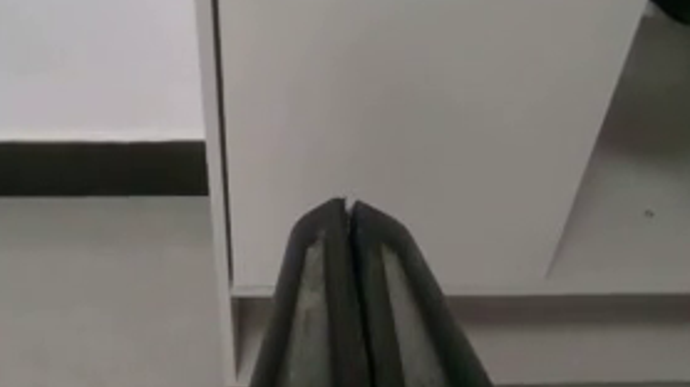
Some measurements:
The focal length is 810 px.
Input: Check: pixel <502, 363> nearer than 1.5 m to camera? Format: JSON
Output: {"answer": true}
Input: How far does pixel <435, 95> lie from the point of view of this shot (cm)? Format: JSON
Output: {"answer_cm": 49.1}
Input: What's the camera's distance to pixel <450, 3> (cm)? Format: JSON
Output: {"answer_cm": 45.1}
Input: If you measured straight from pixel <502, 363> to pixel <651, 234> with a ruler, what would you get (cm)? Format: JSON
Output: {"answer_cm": 16.2}
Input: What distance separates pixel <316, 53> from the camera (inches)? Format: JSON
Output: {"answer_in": 18.1}
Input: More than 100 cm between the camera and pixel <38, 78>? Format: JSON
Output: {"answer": false}
